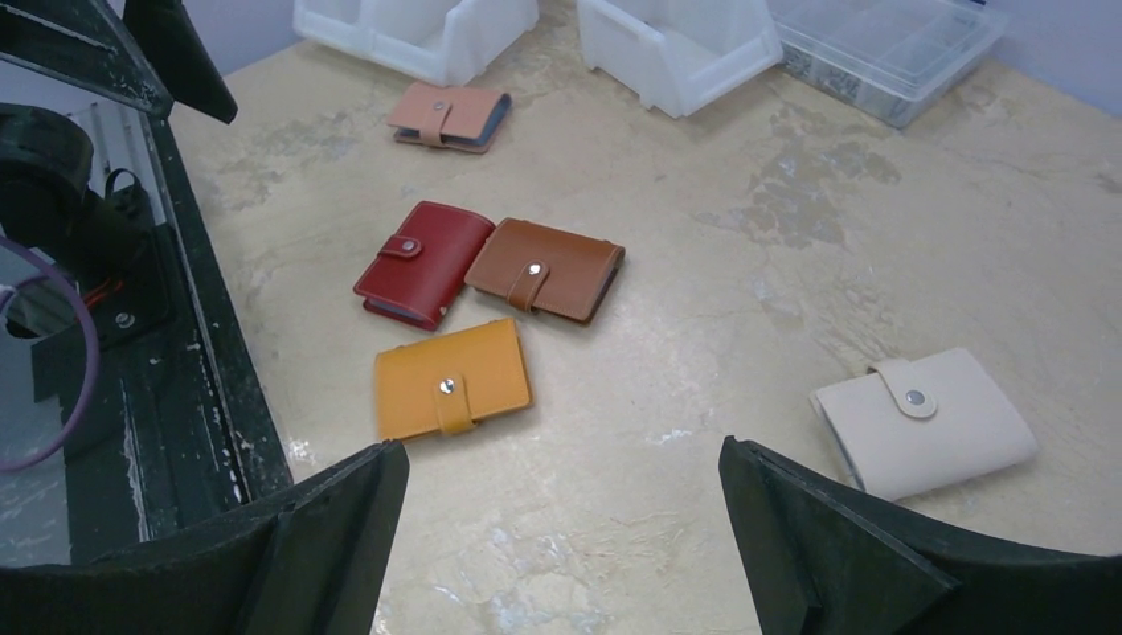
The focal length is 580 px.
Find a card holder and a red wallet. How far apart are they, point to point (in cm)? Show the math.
Card holder: at (450, 380), depth ≈ 39.1 cm
Red wallet: at (410, 283), depth ≈ 44.9 cm
Offset in the image plane ≈ 8.2 cm
Depth offset = 44.9 − 39.1 = 5.8 cm
Total distance = √(offset in the image plane² + depth offset²) = √(8.2² + 5.8²) = 10.0 cm
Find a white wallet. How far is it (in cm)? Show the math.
Location: (925, 422)
Edge pixels: (842, 448), (1003, 394)
Span in pixels = √((1003 − 842)² + (448 − 394)²) = 170 px
Physical span ≈ 10.5 cm
Depth = focal length × physical span / span in pixels = 580 × 10.5 / 170 = 35.8 cm
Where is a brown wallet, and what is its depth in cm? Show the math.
Location: (547, 267)
Edge pixels: (479, 254), (609, 286)
Span in pixels = √((609 − 479)² + (286 − 254)²) = 134 px
Physical span ≈ 10.7 cm
Depth = focal length × physical span / span in pixels = 580 × 10.7 / 134 = 46.3 cm
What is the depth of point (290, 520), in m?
0.087
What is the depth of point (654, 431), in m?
0.382
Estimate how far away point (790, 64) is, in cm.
54.5
